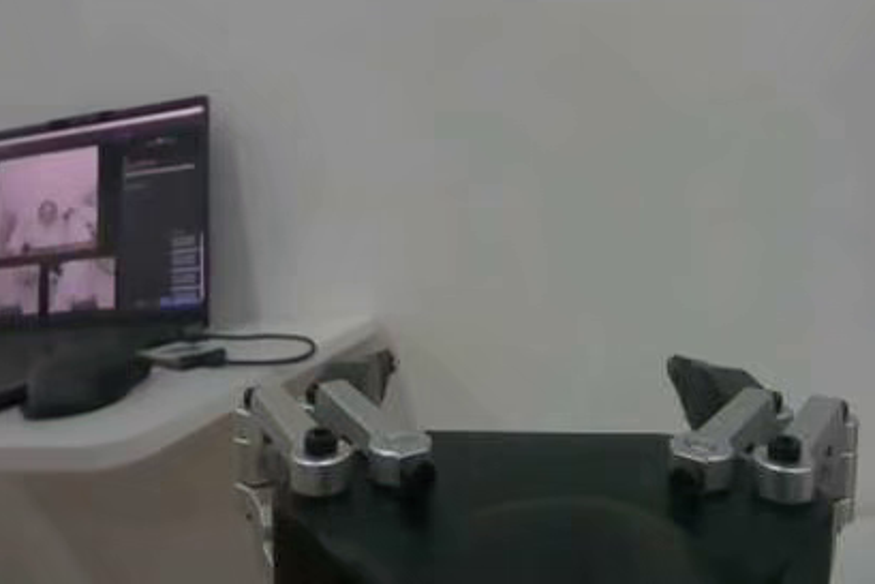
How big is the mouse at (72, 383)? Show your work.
Physical size ≈ 7.8 cm
Edge pixels: (28, 388), (145, 376)
Size in the image = sqrt((145 - 28)^2 + (388 - 376)^2) = 118 px
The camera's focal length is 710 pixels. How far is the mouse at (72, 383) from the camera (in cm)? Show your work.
Distance = focal length * physical size / size in the image = 710 * 7.8 / 118 = 46.9 cm
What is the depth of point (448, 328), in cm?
70.0
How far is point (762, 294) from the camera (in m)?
0.628
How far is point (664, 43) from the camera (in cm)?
65.6
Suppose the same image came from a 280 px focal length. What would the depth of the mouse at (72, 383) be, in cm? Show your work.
Distance = focal length * physical size / size in the image = 280 * 7.8 / 118 = 18.5 cm
